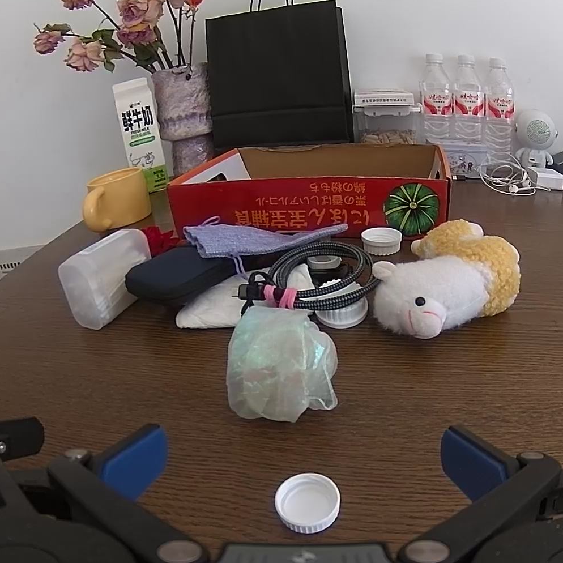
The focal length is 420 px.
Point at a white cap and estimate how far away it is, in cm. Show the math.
Location: (306, 501)
Opposite edges: (274, 502), (340, 502)
Size in the image = 340 - 274 = 66 px
Actual size: about 3.0 cm
Depth = focal length * actual size / size in the image = 420 * 3.0 / 66 = 19.1 cm
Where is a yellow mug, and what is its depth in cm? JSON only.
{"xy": [117, 200], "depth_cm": 57.1}
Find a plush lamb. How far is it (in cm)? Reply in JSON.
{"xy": [466, 279], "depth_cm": 27.6}
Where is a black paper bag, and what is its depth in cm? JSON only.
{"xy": [277, 67], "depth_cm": 64.3}
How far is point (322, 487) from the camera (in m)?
0.19
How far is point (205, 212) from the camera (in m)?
0.48
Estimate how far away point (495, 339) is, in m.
0.29
